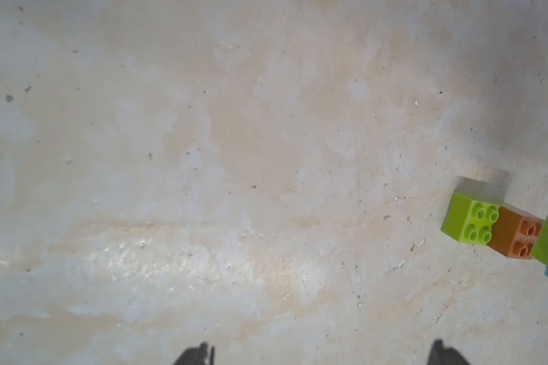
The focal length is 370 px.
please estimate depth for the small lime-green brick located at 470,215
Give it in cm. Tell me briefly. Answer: Along the camera's viewing axis, the small lime-green brick located at 470,215 is 27.7 centimeters out.
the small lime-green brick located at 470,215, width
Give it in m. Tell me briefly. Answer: For the small lime-green brick located at 470,215, the width is 0.036 meters.
